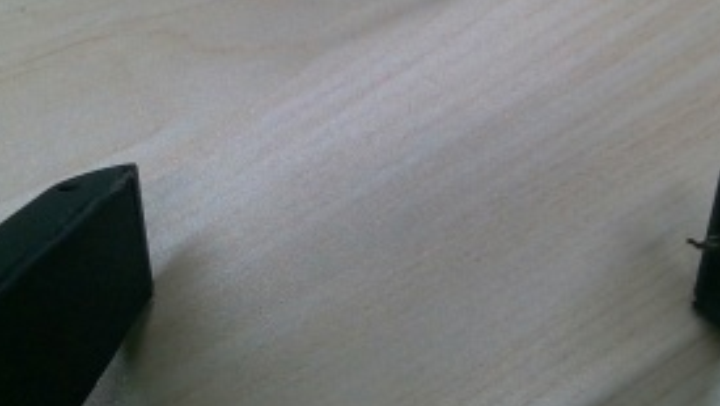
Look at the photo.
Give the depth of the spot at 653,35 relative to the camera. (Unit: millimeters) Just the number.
120
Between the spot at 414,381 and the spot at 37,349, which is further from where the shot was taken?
spot at 414,381
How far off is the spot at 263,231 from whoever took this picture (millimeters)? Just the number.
107
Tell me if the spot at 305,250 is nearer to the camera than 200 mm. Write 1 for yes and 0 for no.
1
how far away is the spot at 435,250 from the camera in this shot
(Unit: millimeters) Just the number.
105
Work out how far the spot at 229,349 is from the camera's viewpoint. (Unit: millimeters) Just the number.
99
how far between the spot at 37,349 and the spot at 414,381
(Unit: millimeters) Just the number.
56
